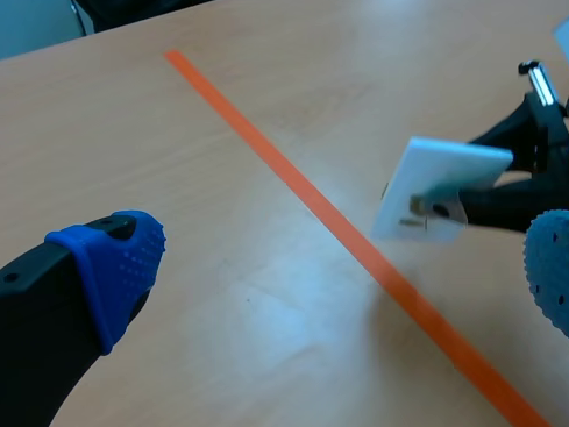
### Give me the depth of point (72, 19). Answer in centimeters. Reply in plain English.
That's 101.8 centimeters.

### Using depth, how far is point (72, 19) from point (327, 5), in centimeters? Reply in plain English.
Around 69.0 centimeters.

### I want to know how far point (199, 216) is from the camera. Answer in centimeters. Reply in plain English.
I'd say 38.7 centimeters.

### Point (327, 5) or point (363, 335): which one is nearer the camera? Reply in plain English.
Point (363, 335) is nearer the lens.

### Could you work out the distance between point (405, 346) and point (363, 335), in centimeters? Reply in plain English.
I get 3.0 centimeters.

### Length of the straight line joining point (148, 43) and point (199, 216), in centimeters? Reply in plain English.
Estimated: 27.2 centimeters.

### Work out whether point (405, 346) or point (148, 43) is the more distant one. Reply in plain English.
Point (148, 43).

